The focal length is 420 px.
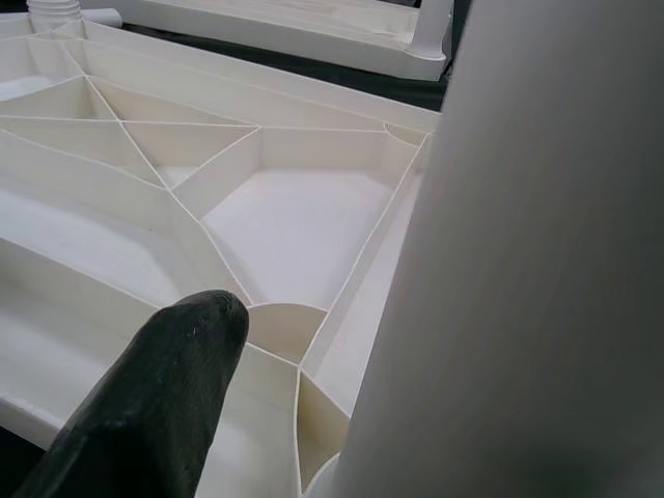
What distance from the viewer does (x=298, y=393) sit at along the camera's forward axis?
4.71 inches

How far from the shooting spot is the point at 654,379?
0.057 m

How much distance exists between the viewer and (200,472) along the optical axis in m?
0.074

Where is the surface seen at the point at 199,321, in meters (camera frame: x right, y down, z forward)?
(-0.024, 0.015, 0.078)

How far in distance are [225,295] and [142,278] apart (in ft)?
0.326

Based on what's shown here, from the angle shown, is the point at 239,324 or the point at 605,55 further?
the point at 239,324

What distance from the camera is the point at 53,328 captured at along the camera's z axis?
15.0 centimetres

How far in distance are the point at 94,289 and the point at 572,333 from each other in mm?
143

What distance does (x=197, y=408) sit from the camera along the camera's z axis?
0.073m

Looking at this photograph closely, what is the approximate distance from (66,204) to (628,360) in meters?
0.234

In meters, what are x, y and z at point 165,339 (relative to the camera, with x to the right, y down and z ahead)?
(-0.027, 0.017, 0.070)

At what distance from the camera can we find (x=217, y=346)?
0.083 m

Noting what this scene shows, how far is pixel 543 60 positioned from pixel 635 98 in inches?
0.49

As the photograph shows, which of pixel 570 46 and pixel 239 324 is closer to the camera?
pixel 570 46

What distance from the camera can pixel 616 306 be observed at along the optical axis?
0.055m

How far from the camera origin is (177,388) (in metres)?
0.066

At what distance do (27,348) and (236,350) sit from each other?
0.307ft

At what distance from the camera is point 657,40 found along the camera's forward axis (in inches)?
1.86

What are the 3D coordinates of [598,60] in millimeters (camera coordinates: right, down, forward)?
(34, -22, 52)

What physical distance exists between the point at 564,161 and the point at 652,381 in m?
0.032

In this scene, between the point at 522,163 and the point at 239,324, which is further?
the point at 239,324
